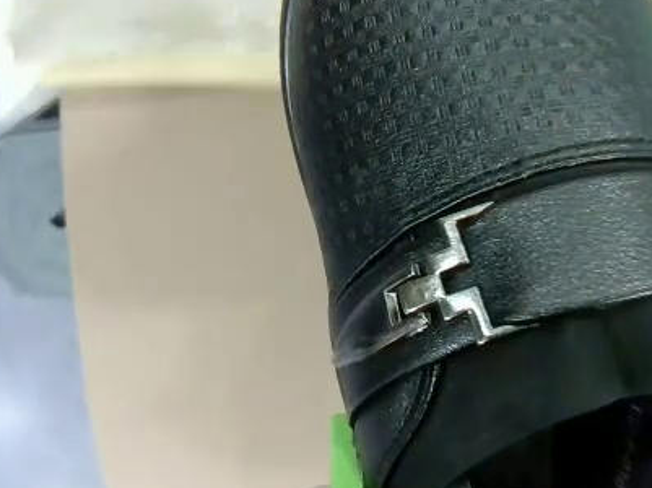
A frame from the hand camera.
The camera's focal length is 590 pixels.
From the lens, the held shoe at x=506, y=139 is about 3.9 inches away.
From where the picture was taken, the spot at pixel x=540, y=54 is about 3.9 inches away.
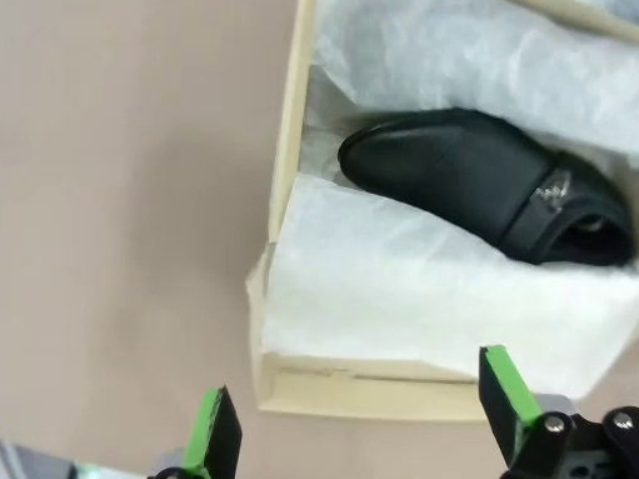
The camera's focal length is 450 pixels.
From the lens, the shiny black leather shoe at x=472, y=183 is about 12.5 inches away.
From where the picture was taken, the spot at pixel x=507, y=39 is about 10.9 inches away.
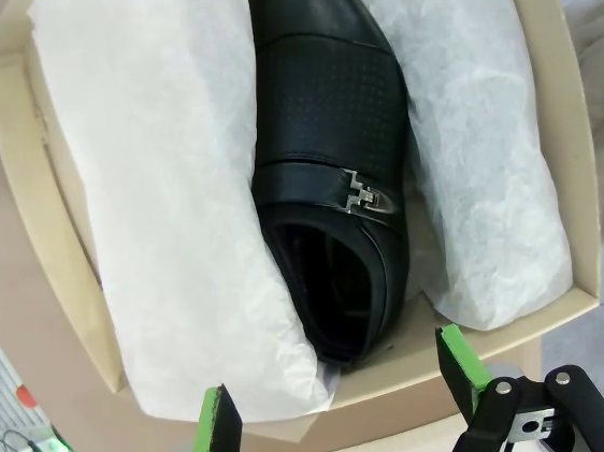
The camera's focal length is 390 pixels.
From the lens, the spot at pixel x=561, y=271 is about 8.4 inches away.
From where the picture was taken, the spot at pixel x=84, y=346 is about 13.3 inches away.
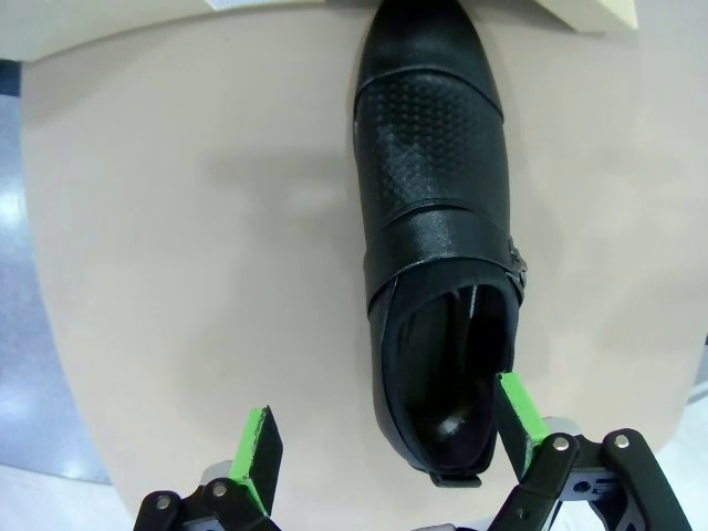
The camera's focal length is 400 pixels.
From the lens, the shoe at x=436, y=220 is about 6.4 inches away.
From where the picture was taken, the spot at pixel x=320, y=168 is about 8.9 inches away.
